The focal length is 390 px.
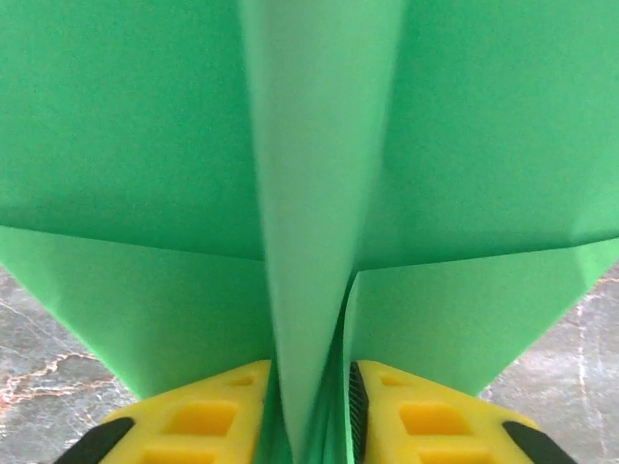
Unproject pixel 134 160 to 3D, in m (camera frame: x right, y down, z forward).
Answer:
(-0.035, -0.014, 0.078)

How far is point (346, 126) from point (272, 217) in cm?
2.3

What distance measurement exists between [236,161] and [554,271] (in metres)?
0.072

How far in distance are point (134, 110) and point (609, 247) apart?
10.4 centimetres

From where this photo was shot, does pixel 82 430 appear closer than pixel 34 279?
No

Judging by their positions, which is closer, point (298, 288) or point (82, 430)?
point (298, 288)

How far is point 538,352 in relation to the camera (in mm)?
96

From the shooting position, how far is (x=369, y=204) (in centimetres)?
8.0

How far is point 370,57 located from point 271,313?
0.055 metres

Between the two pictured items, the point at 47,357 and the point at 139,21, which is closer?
the point at 139,21

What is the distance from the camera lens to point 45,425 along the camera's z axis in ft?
0.348

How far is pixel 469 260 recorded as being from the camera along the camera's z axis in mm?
84

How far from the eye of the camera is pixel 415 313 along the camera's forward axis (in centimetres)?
8.4

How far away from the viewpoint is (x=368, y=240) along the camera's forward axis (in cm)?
8.3

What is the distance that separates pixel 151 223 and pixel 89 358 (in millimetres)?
44

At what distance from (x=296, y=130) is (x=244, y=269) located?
0.034 metres

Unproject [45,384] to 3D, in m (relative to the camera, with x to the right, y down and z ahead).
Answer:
(-0.068, 0.039, 0.101)

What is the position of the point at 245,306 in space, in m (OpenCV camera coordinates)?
(-0.014, 0.016, 0.087)

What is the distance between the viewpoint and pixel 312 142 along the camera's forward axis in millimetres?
69

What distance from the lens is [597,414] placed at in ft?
0.336

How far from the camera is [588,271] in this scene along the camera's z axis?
0.085 metres
